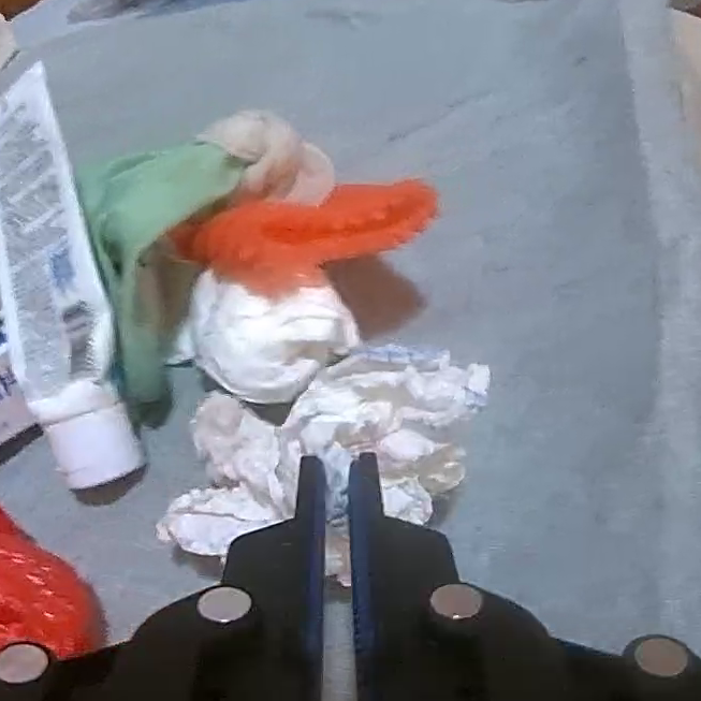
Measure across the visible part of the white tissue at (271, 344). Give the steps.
True span ~ 2.9 cm
Edge pixels: (266, 402), (276, 298)
Apparent span = sqrt((276 - 266)**2 + (402 - 298)**2) = 104 px
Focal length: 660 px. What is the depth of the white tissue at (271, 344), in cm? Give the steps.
Distance from the camera = focal length * true span / apparent span = 660 * 2.9 / 104 = 18.4 cm
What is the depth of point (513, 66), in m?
0.328
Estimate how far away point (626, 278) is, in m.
0.192
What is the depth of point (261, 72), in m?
0.394
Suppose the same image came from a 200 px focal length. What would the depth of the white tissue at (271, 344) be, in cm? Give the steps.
Distance from the camera = focal length * true span / apparent span = 200 * 2.9 / 104 = 5.6 cm
